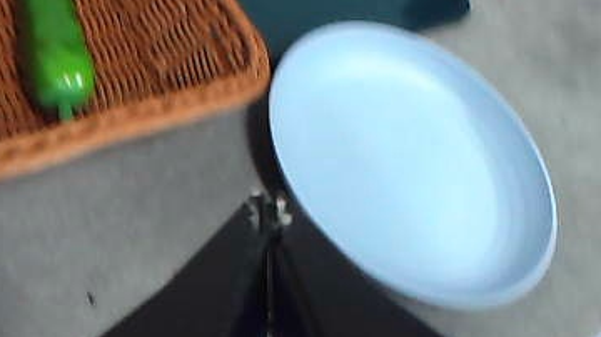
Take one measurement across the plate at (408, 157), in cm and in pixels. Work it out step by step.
Actual size ~ 19.7 cm
Edges: (294, 46), (534, 286)
Apparent size = sqrt((534 - 294)**2 + (286 - 46)**2) = 339 px
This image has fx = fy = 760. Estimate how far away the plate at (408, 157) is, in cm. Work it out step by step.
Depth = focal length * actual size / apparent size = 760 * 19.7 / 339 = 44.2 cm
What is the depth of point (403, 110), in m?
0.512
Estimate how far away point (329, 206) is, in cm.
43.4
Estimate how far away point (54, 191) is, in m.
0.373
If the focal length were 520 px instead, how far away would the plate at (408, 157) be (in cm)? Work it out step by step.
Depth = focal length * actual size / apparent size = 520 * 19.7 / 339 = 30.2 cm
